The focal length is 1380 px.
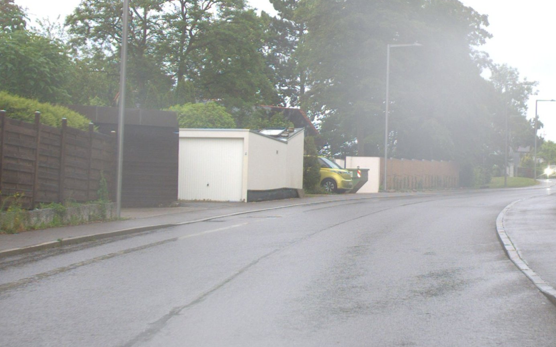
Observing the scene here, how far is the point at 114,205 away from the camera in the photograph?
104 ft

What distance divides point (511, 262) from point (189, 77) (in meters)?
57.8

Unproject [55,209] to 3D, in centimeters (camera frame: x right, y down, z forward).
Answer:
(-444, 70, 2767)

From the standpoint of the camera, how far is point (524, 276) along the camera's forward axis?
1797cm

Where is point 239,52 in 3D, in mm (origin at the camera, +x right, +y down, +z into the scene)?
(-2069, -6563, 74907)

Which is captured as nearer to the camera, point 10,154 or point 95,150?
point 10,154

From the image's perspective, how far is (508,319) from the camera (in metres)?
13.2

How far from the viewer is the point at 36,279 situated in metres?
17.0

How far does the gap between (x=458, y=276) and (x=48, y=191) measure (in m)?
11.9

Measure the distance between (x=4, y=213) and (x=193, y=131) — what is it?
990 inches

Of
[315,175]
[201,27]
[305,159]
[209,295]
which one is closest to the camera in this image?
[209,295]

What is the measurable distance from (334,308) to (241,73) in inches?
2553

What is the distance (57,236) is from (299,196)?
1206 inches

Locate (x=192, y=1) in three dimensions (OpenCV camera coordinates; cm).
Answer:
(-473, -948, 7657)

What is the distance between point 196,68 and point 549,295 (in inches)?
2454

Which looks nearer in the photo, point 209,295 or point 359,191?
point 209,295

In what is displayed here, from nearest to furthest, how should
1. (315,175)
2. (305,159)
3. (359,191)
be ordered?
(305,159) → (315,175) → (359,191)

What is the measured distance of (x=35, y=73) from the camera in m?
62.6

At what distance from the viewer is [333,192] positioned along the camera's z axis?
6051 centimetres

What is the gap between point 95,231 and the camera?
26231 millimetres

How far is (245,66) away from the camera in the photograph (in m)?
77.0

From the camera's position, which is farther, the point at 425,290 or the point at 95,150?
the point at 95,150

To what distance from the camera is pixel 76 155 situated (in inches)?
1163
